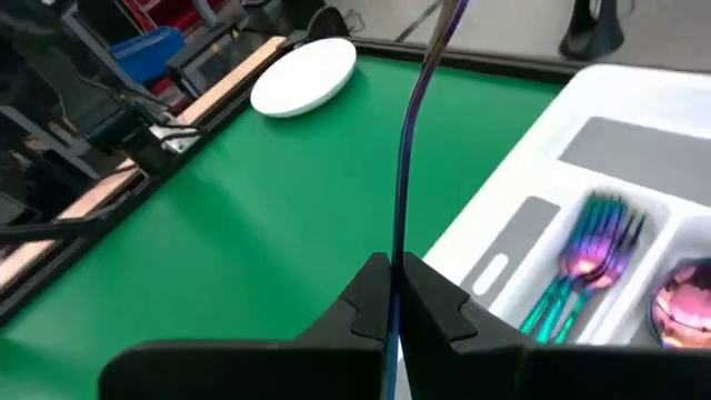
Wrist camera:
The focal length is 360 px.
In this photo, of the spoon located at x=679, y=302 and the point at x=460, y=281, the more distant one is the point at x=460, y=281.
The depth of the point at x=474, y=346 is 0.056m.
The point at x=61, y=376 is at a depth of 0.415m.
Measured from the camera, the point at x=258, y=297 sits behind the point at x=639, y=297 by 0.152m.
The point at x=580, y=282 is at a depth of 0.267m.
